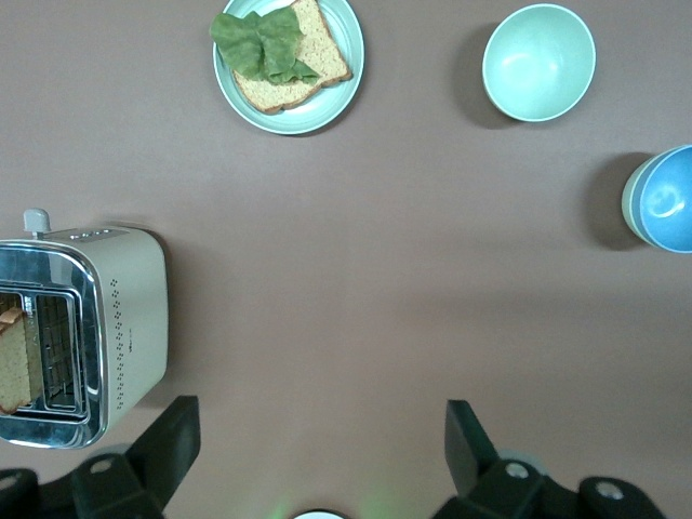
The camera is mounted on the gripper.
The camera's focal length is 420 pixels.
If I'm looking through this camera, how far away is pixel (574, 167) (centimeters)?
About 58.0 cm.
Okay, pixel (109, 355) versus pixel (402, 47): which one's closer to the camera?
Pixel (109, 355).
is pixel (88, 338) behind pixel (340, 170) depth-wise
Write 1 for yes and 0 for no.
0
What distance separates pixel (412, 477) from the camera (centimeters)?
About 68.1 cm.
Estimate, in the real 3D scene, the distance from pixel (402, 47) to pixel (522, 395). Report lengths in centimeters.
About 53.9 cm.
How distant is pixel (574, 167) from pixel (88, 338) (centimeters)?
About 65.8 cm.
